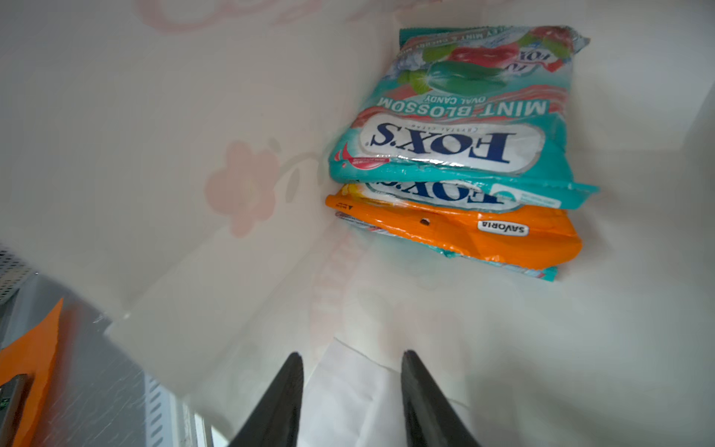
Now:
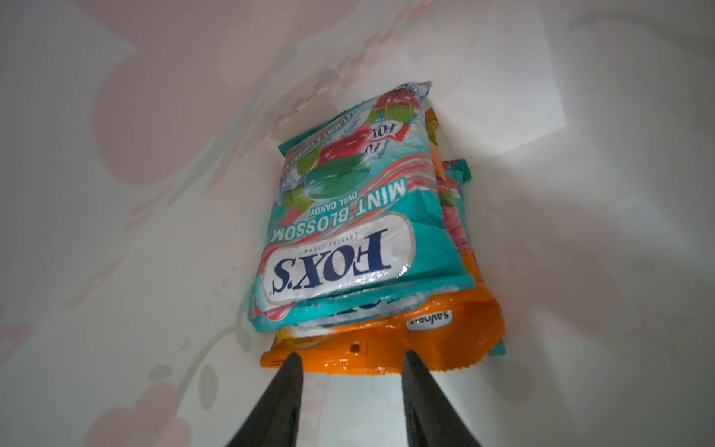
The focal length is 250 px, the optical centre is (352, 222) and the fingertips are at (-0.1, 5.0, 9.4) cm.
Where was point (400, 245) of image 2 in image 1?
[526, 149]
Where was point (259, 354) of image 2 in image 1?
[325, 193]
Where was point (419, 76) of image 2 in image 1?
[580, 29]
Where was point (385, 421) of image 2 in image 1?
[411, 292]
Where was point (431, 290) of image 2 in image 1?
[534, 197]
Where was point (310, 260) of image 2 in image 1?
[417, 133]
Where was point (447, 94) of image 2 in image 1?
[592, 61]
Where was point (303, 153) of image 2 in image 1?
[433, 44]
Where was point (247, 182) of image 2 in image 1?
[367, 43]
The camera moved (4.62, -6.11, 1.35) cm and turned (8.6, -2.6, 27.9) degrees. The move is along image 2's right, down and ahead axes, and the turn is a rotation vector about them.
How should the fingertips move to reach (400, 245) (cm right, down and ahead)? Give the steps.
In image 1: (526, 149)
Lens distortion: small
With the camera's turn undone = (526, 149) rotated by (-8.6, 2.6, -27.9) degrees = (488, 113)
Shift in y = 113 - 245 = -132 px
Pixels from centre = 113 - 222 = -109 px
Depth = (focal length * move down - pixels from centre * move ahead) / shift = (250 * (-6.11) - (-109) * 1.35) / (-132) = (-1527.5 - (-147.15)) / (-132) = -1380.35 / (-132) = 10.5 cm
Right of the camera = (x - centre x) * depth / focal length = (400 - 352) * 10.5 / 250 = 2.0 cm
Down from the camera = (y - centre y) * depth / focal length = (245 - 222) * 10.5 / 250 = 1.0 cm
From the fingertips = (right, down, depth) - fingertips = (2.0, 1.0, 10.5) - (-0.1, 5.0, 9.4) = (2.1, -4.0, 1.1) cm
Between the fingers? no
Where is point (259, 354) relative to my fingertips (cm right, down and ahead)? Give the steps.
In image 1: (325, 193)
Lens distortion: small, but non-square pixels can throw off triangulation
Depth ~ 15.7 cm
Right of the camera ~ -5.8 cm
Down from the camera ~ 7.8 cm
From the fingertips = (right, down, depth) - fingertips = (-5.8, 7.8, 15.7) - (-0.1, 5.0, 9.4) = (-5.7, 2.8, 6.3) cm
Between the fingers? no
